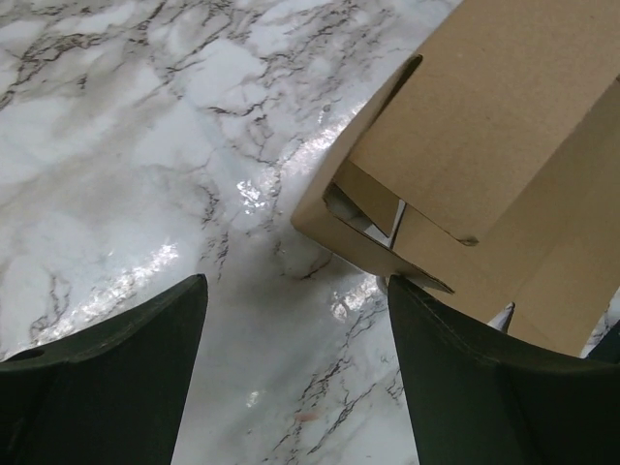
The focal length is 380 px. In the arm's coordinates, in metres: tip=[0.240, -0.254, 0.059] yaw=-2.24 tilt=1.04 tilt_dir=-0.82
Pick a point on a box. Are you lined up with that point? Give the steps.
Box: at (480, 157)
Where the gripper would land, going straight down: (279, 286)
Offset right in the picture: about 0.041 m
Offset up in the picture: about 0.034 m
Picture right, in the arm's axes = (cos(yaw), sin(yaw)) = (cos(-2.24), sin(-2.24)) = (-0.620, -0.784)
Picture up, in the arm's axes = (-sin(yaw), cos(yaw)) = (0.784, -0.620)
Move = offset right * picture right + offset up * picture up = 0.041 * (-0.620, -0.784) + 0.034 * (0.784, -0.620) = (0.001, -0.053) m
New position = tip + move = (0.240, -0.254) + (0.001, -0.053) = (0.241, -0.307) m
Distance to move = sqrt(0.001^2 + (-0.053)^2) = 0.053 m
Lined up (within 0.02 m)? 0.053 >= 0.02, so no
